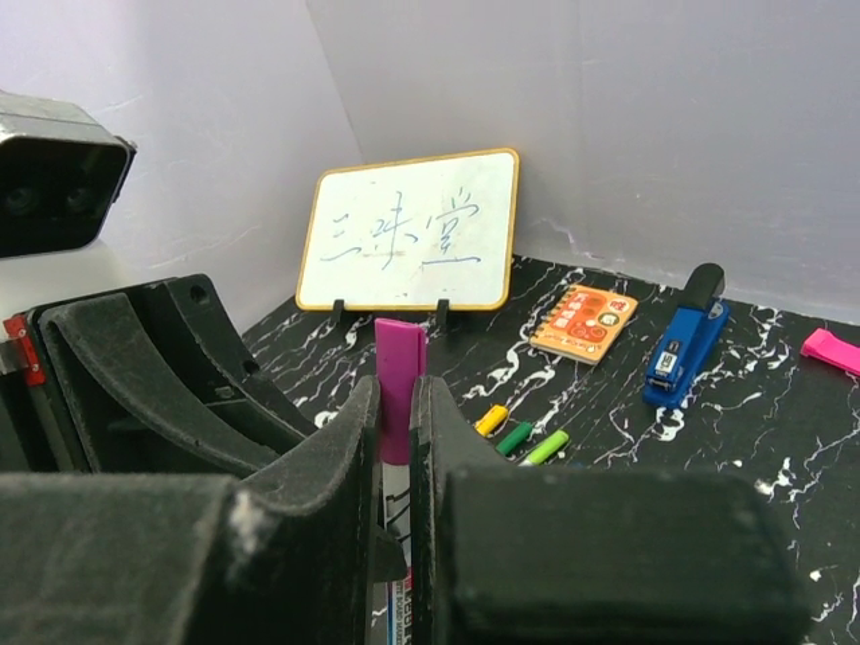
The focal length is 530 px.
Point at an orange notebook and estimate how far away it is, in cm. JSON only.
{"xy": [581, 329], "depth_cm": 56.1}
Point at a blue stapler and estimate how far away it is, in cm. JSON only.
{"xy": [688, 341], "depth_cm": 46.4}
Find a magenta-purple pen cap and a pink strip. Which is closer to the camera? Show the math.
Magenta-purple pen cap: at (401, 341), depth ≈ 14.0 cm
Pink strip: at (823, 346), depth ≈ 45.8 cm
Compare the depths: 14.0 < 45.8
Closer to the camera: magenta-purple pen cap
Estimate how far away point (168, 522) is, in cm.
3.1
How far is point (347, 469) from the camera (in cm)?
8.0
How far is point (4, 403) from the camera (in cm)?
14.4
